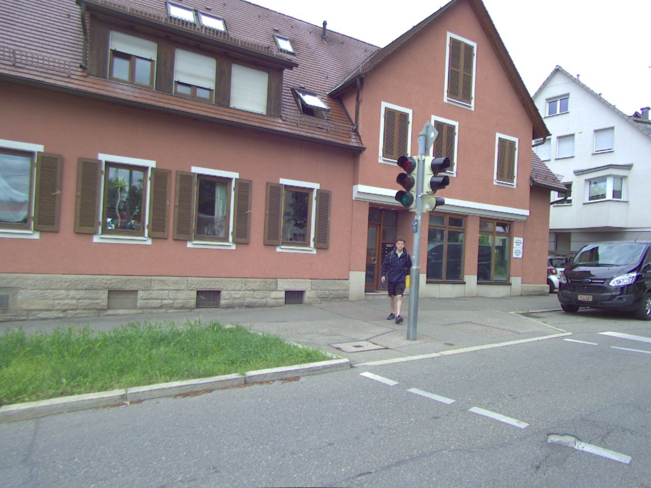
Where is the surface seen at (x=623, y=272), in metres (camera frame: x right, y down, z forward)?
(7.16, 0.66, 9.97)

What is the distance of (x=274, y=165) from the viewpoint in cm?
1027

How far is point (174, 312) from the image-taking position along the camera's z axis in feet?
27.4

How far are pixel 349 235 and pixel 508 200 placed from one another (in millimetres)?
6663

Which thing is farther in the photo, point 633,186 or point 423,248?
point 633,186

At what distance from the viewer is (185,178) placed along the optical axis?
356 inches

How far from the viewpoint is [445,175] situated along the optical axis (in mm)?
12875

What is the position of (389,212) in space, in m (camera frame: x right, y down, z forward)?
(2.16, -1.04, 13.69)

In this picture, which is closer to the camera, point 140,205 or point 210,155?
point 140,205

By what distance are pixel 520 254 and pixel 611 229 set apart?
38.9 feet

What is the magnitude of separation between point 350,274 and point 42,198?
295 inches

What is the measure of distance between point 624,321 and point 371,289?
5.88m

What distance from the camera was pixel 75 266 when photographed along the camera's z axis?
8.00 metres

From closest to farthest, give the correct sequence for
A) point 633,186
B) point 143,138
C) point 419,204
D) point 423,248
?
point 419,204
point 143,138
point 423,248
point 633,186

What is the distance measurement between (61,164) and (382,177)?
26.1 feet

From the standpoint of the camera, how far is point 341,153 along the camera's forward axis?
11243mm

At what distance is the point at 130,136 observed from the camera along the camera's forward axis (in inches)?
336

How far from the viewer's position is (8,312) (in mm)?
7418

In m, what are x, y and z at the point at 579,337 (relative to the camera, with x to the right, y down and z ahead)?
(4.36, 1.55, 7.10)

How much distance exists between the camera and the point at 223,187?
31.5ft

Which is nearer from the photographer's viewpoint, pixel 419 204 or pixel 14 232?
pixel 419 204

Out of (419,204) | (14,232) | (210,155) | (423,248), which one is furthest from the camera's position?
(423,248)

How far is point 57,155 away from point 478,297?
38.1 ft
